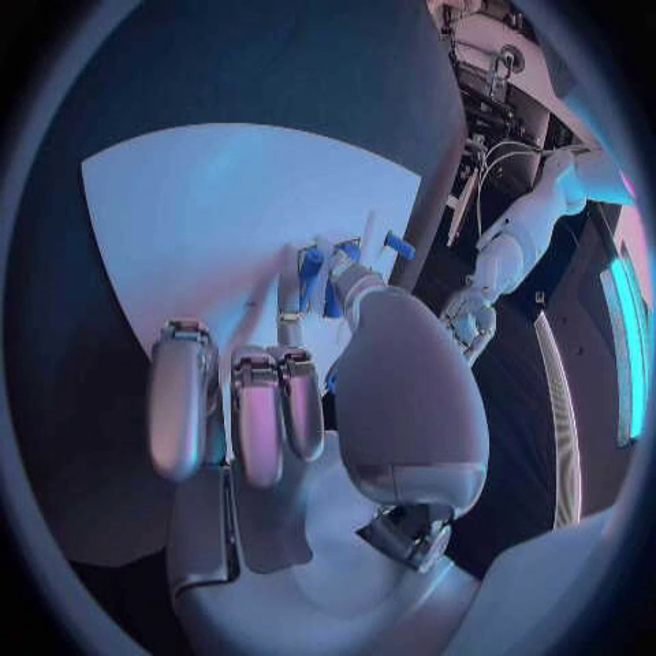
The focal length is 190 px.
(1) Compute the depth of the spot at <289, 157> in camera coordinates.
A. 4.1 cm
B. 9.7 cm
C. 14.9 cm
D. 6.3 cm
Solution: B
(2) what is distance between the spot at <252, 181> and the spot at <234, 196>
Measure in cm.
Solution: 1.3 cm.
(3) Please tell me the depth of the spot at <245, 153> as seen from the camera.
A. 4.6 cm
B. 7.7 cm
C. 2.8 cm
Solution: B
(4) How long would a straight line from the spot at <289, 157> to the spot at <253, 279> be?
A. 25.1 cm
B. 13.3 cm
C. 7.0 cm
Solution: C
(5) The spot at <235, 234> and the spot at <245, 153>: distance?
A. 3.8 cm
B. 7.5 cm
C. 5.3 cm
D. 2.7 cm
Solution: A
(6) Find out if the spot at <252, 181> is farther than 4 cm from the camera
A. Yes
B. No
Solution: A
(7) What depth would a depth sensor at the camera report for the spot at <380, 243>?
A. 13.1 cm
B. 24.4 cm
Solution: B
